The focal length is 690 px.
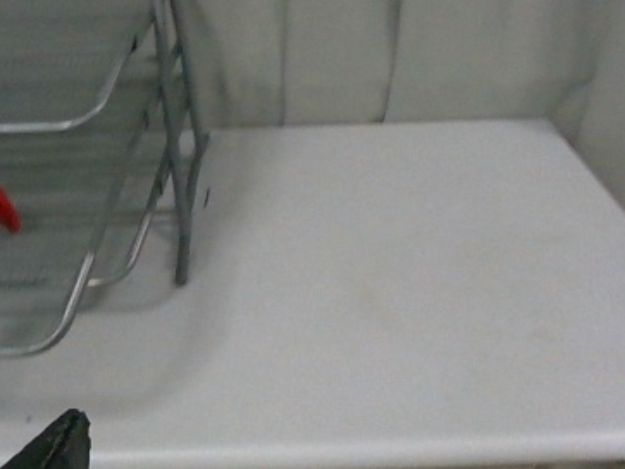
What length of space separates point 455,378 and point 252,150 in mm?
342

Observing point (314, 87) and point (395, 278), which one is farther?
point (314, 87)

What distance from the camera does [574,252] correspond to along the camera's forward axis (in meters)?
0.566

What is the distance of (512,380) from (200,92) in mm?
434

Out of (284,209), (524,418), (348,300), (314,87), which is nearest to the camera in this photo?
(524,418)

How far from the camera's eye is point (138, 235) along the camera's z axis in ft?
1.597

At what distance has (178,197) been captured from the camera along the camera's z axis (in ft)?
1.682

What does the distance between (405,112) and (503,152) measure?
4.36 inches

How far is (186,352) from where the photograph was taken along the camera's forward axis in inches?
18.11

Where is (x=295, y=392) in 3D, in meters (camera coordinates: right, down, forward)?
(-0.011, 0.100, 0.434)

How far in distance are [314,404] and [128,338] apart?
140 mm

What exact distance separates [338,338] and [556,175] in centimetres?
32.0

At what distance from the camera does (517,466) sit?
15.80 inches

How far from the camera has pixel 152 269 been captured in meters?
0.529

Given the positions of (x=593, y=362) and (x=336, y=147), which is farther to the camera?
(x=336, y=147)

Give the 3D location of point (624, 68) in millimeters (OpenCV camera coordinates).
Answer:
(311, -166, 700)

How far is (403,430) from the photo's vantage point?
1.345ft

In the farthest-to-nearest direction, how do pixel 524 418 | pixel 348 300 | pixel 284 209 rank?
1. pixel 284 209
2. pixel 348 300
3. pixel 524 418

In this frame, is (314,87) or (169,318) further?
(314,87)

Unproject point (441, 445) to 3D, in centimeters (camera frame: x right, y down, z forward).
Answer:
(7.5, 12.3, 39.9)

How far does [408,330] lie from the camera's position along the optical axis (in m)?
0.481

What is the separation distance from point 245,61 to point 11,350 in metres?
0.446

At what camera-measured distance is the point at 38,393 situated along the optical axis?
429 millimetres
